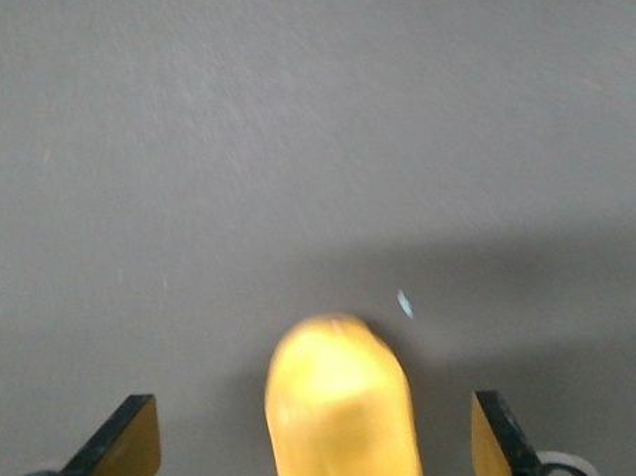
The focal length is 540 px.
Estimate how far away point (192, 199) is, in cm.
23.4
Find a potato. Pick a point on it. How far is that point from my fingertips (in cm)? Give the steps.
Where the fingertips would meet: pixel (317, 428), depth: about 16.4 cm
Potato: pixel (343, 436), depth: about 19.6 cm
Ahead = object depth - fingertip depth = 19.6 - 16.4 = 3.2 cm
Right of the fingertips: about 0.7 cm
Down from the fingertips: about 1.5 cm
Straight-line distance = sqrt(ahead^2 + right^2 + down^2) = sqrt(3.2^2 + 0.7^2 + 1.5^2) = 3.6 cm
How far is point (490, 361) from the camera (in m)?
0.235
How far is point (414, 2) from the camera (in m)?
0.224
